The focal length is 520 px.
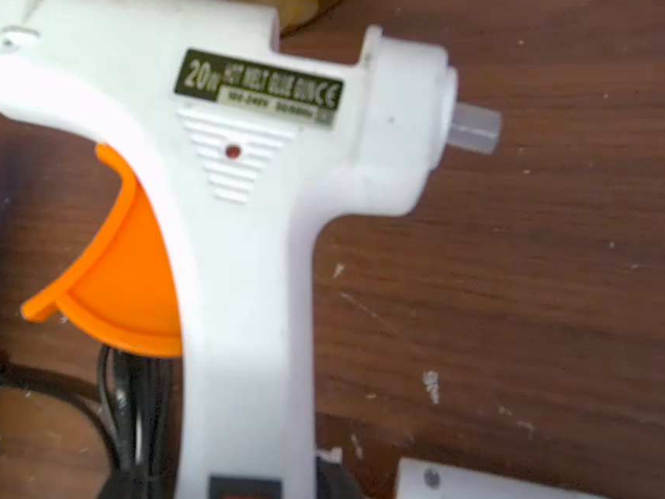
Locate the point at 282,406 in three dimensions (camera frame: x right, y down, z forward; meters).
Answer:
(-0.009, 0.024, 0.089)

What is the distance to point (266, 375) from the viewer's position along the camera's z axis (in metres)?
0.090

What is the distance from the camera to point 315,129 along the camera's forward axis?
10.0cm

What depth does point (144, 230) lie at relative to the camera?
0.112 m

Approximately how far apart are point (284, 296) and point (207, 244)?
0.053 feet

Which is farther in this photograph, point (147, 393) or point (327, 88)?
point (147, 393)

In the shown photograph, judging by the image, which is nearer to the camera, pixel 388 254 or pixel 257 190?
pixel 257 190

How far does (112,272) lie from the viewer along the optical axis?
0.359 feet

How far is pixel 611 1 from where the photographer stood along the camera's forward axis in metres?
0.219

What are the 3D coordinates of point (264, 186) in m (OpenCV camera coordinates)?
(-0.013, -0.011, 0.096)

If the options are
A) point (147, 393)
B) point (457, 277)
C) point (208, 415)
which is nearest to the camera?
point (208, 415)

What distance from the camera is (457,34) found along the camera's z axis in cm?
21.9

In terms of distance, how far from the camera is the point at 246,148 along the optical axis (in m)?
0.097

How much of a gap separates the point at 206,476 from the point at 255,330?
23 mm

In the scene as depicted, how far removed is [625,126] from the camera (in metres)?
0.208

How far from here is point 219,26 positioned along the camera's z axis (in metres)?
0.101

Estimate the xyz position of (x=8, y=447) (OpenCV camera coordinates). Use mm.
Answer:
(-126, 73, 186)

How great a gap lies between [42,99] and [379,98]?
0.068m

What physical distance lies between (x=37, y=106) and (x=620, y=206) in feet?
0.610

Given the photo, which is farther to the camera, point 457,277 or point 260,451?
point 457,277

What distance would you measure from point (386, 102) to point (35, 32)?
0.241 ft

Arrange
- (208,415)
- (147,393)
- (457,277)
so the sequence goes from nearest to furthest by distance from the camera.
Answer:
(208,415) < (147,393) < (457,277)

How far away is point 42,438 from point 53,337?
36 mm
